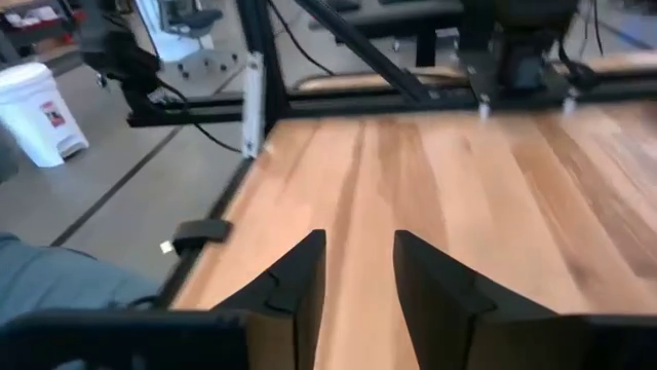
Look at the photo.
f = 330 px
Question: From where this photo was taken, how far away is pixel (247, 116)?
(A) 8.8 inches
(B) 18.1 inches
(C) 76.8 inches
(D) 37.3 inches
Answer: (B)

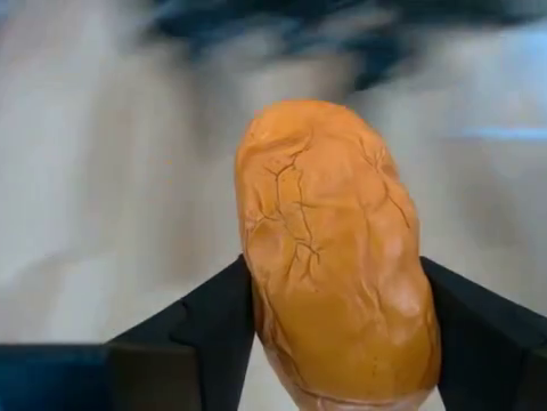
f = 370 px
Question: From where this photo was taken, how far away is pixel (168, 324)?
(A) 3.8 inches
(B) 7.8 inches
(C) 5.4 inches
(D) 2.6 inches
Answer: (D)

